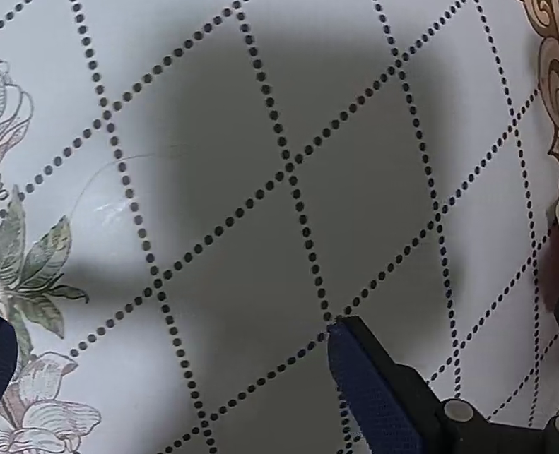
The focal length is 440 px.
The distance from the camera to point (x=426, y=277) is 7.3 in.
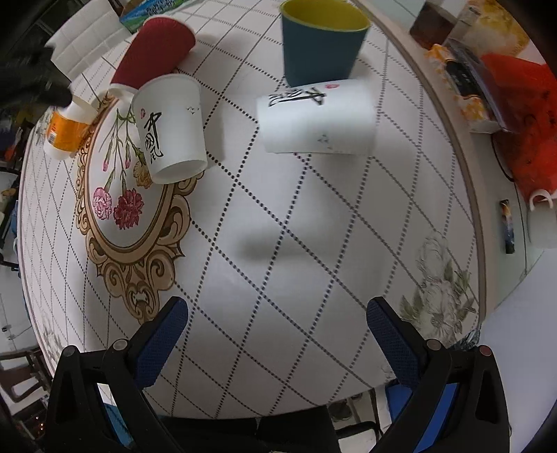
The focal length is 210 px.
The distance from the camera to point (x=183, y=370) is 11.5 in.
